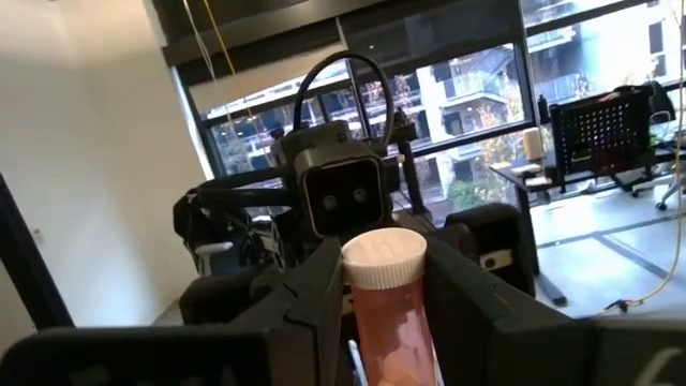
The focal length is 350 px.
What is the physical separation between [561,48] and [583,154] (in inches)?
74.28

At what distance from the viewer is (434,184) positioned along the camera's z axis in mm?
3519

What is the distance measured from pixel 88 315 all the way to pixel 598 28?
4.941m

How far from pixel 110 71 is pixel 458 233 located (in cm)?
379.0

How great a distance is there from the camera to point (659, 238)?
8.021ft

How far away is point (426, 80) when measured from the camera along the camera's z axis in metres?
3.330

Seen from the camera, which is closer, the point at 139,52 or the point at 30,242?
the point at 30,242

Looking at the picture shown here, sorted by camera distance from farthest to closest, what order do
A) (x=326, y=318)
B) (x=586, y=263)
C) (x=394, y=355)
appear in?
(x=586, y=263) → (x=394, y=355) → (x=326, y=318)

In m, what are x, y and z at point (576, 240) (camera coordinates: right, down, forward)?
(1.781, 0.373, 2.712)

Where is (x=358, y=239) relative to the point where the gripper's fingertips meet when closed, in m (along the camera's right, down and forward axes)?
(-0.008, -0.003, 0.005)

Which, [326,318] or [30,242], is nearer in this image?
[326,318]

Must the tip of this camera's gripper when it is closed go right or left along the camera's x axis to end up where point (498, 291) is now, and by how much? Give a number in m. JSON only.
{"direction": "right", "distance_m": 0.020}

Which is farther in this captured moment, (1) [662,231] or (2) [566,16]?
(2) [566,16]

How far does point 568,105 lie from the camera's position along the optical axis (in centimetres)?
187.6

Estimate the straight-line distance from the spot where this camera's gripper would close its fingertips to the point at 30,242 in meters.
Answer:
0.618

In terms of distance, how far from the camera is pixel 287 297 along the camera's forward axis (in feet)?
0.222

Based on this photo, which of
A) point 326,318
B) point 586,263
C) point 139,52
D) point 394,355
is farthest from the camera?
point 139,52

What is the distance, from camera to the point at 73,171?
8.874 ft

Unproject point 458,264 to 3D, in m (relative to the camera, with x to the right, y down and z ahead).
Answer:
(0.026, 0.017, 0.085)

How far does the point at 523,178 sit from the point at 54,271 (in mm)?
3214

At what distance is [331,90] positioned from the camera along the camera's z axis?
10.665 ft

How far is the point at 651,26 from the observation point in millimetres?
3140

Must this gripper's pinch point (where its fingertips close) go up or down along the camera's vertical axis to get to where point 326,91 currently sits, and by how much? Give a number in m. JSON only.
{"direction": "up", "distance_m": 0.972}

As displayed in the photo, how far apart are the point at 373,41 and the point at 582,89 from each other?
2.042m

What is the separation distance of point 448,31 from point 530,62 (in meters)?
0.828

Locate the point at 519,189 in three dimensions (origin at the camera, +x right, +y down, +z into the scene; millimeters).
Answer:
(1059, -26, 2164)

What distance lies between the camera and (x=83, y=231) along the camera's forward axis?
268.2 cm
